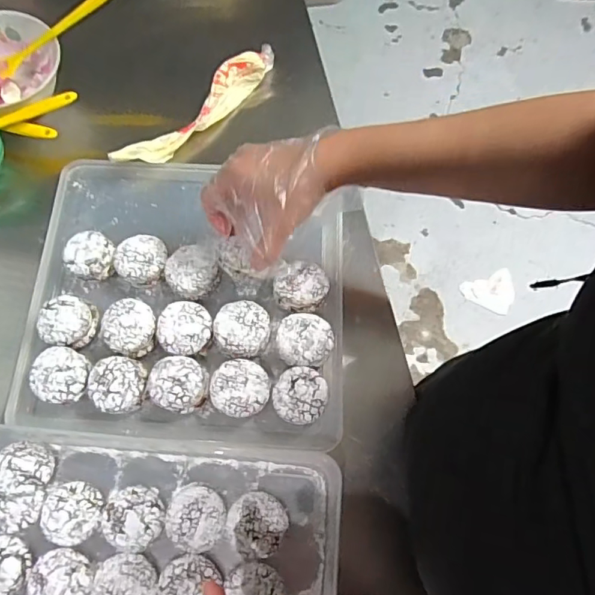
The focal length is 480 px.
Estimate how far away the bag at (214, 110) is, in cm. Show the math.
Edge pixels: (123, 161), (269, 45)
Physical size ≈ 20.5 cm
Size in pixels = √((269 - 123)² + (161 - 45)²) = 186 px
Distance from the camera = focal length · physical size / size in pixels = 480 · 20.5 / 186 = 52.9 cm
